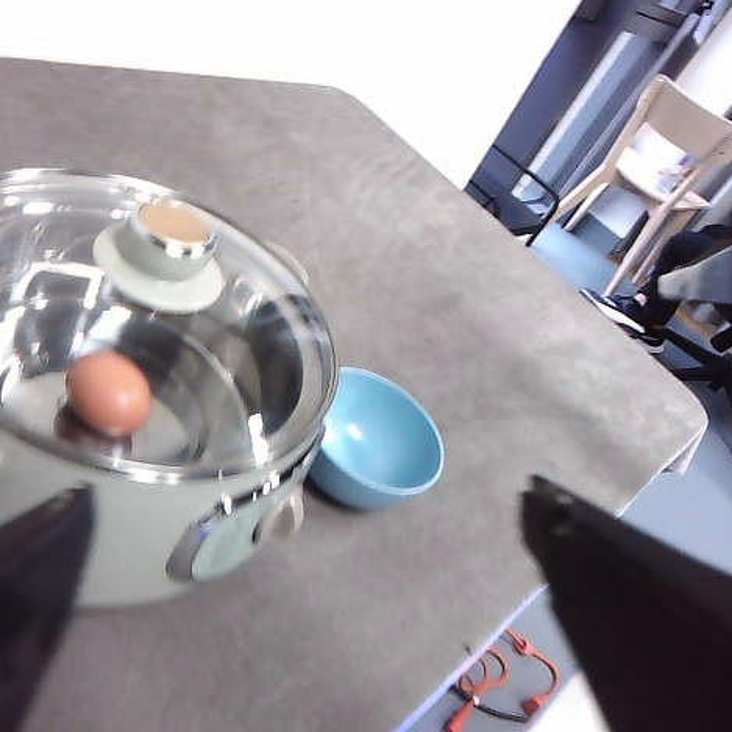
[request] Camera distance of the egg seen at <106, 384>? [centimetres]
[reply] 40.9 cm
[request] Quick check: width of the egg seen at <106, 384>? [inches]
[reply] 2.0 in
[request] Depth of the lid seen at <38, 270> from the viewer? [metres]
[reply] 0.437 m
